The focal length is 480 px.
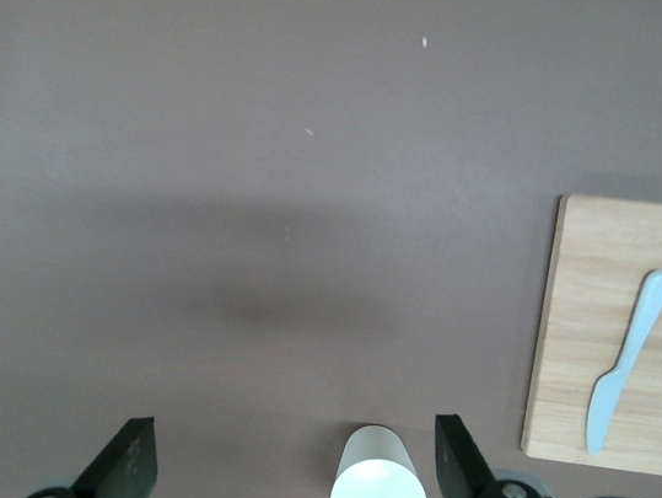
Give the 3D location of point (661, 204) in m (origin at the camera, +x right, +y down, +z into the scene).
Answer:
(0.282, -0.038, 0.405)

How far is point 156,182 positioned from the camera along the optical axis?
0.438 metres

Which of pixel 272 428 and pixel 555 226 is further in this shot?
pixel 272 428

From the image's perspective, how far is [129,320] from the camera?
1.479 ft

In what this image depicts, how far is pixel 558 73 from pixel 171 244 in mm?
378

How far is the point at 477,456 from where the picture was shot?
0.397 ft

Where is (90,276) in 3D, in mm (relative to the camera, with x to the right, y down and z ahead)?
(-230, 26, 449)

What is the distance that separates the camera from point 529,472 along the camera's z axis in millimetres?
444

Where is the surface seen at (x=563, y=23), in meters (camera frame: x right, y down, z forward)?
(0.200, -0.194, 0.408)

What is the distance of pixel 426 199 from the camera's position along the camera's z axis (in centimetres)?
42.7

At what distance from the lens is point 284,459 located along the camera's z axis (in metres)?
0.455

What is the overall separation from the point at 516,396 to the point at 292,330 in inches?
8.50

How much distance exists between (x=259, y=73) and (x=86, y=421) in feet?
1.225

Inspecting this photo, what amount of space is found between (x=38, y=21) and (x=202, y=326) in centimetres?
31.9

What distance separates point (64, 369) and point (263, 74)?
341 mm

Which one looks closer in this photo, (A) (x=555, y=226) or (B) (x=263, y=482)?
(A) (x=555, y=226)

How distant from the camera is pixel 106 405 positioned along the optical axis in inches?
18.08

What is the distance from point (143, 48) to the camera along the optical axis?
0.429 m

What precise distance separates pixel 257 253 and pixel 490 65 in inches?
10.46

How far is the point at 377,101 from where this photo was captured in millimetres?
422
